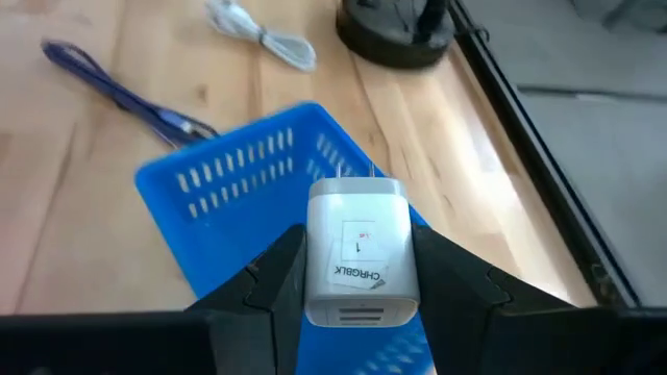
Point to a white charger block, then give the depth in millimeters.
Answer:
(357, 250), 90 millimeters

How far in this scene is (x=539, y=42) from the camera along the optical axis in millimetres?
2175

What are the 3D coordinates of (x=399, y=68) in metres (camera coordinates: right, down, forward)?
(0.068, -0.117, 0.341)

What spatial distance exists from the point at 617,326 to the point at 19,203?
0.891ft

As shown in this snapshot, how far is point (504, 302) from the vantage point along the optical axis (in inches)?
2.33

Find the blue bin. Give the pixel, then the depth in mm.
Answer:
(261,198), 228 mm

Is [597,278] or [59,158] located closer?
[59,158]

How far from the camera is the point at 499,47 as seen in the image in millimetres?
2037

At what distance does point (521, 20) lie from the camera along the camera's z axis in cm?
229.2

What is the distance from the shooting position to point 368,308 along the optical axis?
88 mm

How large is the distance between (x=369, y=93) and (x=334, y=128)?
0.419ft

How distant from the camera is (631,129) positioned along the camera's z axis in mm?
1828

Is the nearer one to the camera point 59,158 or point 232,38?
point 59,158

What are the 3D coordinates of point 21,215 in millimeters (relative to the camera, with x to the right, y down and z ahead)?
(-181, 18, 197)

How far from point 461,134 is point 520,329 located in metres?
0.284

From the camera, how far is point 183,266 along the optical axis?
145mm

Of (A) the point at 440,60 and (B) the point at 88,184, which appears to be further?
(A) the point at 440,60

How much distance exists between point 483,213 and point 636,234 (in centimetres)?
164.4

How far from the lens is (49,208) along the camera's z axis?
202 mm
